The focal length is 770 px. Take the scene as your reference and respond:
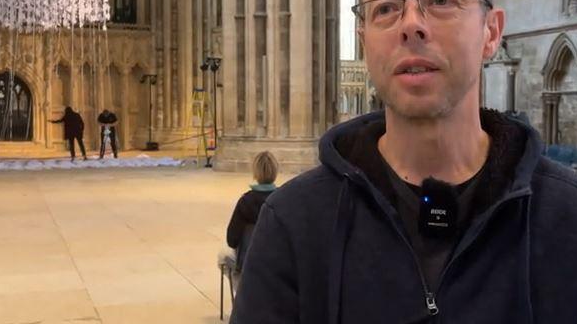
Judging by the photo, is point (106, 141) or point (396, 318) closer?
point (396, 318)

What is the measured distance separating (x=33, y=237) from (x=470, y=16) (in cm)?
881

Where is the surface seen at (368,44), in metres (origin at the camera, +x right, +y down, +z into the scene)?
(0.14, -0.21, 1.40)

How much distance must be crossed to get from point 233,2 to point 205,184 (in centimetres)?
515

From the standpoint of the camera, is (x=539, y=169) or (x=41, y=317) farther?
(x=41, y=317)

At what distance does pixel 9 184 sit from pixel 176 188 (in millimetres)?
3679

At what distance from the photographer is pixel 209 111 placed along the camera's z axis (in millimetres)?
28367

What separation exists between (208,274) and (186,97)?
20.8 meters

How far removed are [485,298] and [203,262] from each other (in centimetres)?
681

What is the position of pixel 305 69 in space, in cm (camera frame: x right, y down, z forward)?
(38, -206, 1720)

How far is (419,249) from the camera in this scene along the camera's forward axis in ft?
4.39

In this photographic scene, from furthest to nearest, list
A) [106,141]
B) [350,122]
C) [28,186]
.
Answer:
[106,141] → [28,186] → [350,122]

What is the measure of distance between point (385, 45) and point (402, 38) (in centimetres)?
4

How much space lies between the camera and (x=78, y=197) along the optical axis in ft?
43.9

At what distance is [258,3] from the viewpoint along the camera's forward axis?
1754cm

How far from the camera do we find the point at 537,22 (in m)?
22.0

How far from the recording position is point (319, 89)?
57.9ft

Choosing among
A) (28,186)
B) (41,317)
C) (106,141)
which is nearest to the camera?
(41,317)

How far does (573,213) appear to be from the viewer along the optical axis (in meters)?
1.32

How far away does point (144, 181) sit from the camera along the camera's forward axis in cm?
1600

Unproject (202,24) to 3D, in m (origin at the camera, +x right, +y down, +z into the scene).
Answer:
(-3.14, -5.03, 28.32)

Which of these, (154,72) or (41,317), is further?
(154,72)

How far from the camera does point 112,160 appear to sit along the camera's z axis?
69.3 ft
